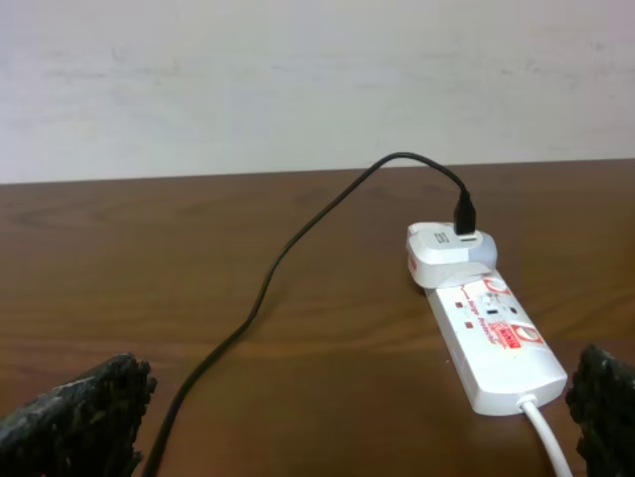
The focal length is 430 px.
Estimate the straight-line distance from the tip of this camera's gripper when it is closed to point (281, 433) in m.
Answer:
0.200

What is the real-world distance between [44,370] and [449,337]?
0.304 meters

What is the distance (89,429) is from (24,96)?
622 mm

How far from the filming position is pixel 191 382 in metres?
0.312

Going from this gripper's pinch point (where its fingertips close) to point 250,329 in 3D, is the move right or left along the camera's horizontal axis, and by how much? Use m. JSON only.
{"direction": "left", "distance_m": 0.061}

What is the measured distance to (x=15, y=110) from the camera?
22.55 inches

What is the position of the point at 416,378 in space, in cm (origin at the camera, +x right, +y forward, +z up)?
(7.0, 29.9, -9.8)

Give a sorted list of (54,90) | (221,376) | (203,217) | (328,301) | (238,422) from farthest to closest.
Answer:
(54,90), (203,217), (328,301), (221,376), (238,422)

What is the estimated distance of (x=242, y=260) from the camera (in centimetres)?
44.2

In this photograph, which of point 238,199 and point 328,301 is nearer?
point 328,301

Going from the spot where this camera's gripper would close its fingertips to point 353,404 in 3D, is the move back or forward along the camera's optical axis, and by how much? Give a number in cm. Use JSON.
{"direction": "forward", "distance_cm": 19.1}

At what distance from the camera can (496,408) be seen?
0.264 m

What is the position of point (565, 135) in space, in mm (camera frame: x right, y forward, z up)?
(370, 610, 153)

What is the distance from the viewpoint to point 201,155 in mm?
610

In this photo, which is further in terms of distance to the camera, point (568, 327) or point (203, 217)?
point (203, 217)

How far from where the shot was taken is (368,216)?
50.1 centimetres

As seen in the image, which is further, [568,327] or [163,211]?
[163,211]

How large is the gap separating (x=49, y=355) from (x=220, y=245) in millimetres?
180

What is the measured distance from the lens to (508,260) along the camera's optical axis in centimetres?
41.3

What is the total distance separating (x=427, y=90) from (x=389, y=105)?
5.5cm

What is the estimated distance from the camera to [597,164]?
607 millimetres

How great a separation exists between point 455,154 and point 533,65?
15.5 centimetres

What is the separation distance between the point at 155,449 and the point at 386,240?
0.285 m

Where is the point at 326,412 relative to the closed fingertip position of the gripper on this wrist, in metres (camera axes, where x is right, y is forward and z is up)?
(-0.001, 0.188, -0.080)

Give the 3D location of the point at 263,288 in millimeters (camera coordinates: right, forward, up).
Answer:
(-47, 385, -44)

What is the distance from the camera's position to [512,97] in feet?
1.899

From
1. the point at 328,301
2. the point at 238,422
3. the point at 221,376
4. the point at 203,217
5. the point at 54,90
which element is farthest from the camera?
the point at 54,90
